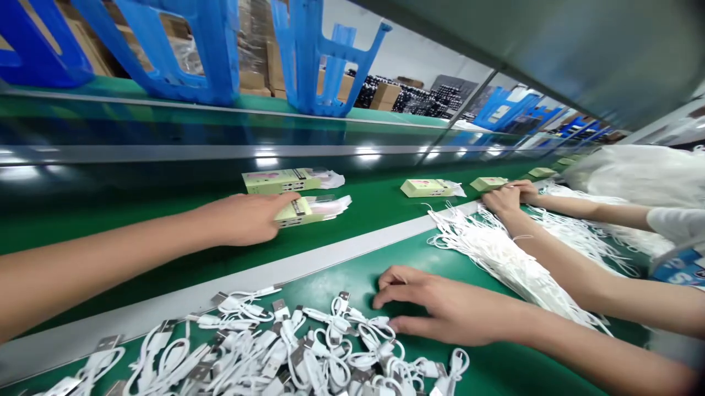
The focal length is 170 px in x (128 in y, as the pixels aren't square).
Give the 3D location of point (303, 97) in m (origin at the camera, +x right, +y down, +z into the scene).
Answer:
(-0.201, -0.608, 0.787)

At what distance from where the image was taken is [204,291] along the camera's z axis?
0.204 m

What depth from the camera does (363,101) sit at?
4165 millimetres

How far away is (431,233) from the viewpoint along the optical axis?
36.2cm

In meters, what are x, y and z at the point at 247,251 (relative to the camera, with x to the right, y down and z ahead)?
(-0.146, 0.104, 0.253)

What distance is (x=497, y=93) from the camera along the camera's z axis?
5.821 ft

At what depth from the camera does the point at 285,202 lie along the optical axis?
25.4 centimetres

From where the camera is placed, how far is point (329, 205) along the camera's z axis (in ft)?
1.038

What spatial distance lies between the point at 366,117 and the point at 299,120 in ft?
1.574

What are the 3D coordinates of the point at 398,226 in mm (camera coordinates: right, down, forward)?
(109, 81, 365)

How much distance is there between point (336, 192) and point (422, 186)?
0.732 feet

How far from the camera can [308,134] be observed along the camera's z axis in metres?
1.035

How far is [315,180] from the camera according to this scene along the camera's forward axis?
15.04 inches

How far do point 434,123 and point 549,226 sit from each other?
135.9 centimetres

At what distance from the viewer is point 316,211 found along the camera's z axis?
0.984 feet
